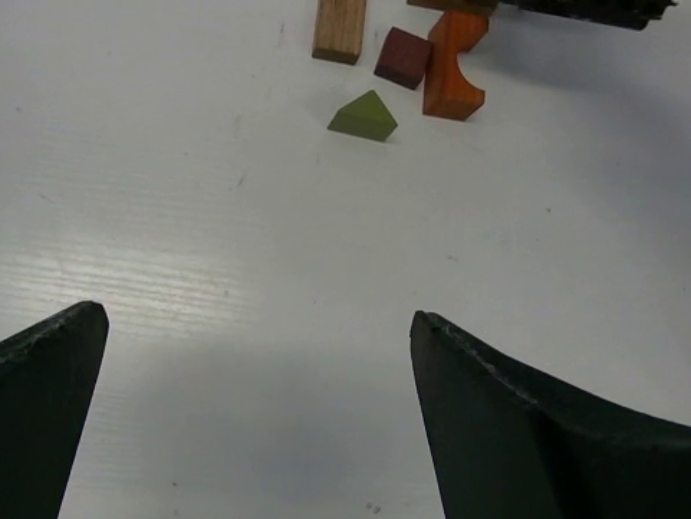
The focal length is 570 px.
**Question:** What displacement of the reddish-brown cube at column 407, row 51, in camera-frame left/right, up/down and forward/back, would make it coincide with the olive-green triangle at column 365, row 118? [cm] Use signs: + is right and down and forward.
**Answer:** [-3.1, 4.9, -2.3]

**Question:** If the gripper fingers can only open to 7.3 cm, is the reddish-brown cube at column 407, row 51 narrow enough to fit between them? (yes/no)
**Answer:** yes

